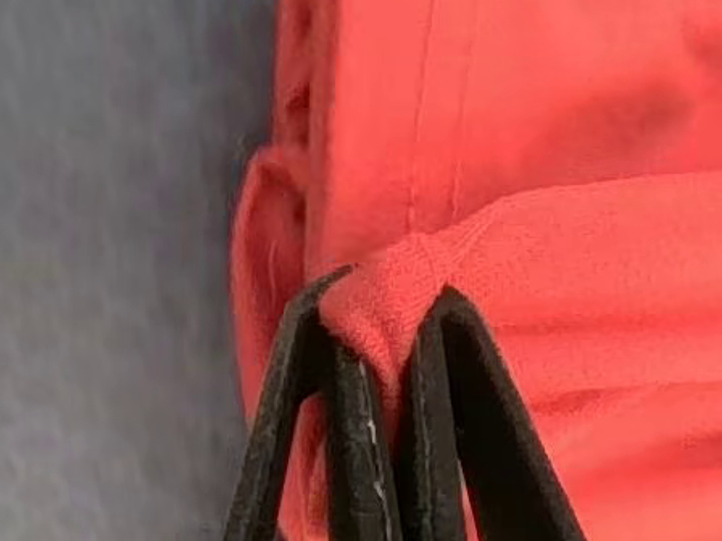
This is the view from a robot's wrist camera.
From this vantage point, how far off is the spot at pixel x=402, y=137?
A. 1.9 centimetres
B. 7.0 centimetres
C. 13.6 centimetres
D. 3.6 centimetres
C
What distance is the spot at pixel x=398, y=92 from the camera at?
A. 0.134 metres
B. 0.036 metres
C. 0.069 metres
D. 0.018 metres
A
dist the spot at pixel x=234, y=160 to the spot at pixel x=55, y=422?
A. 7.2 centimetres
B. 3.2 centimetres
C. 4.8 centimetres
C
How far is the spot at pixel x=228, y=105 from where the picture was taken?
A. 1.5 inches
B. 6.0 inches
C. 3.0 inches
B
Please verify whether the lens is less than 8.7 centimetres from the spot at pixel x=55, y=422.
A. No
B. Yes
A
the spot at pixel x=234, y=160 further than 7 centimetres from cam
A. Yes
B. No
A
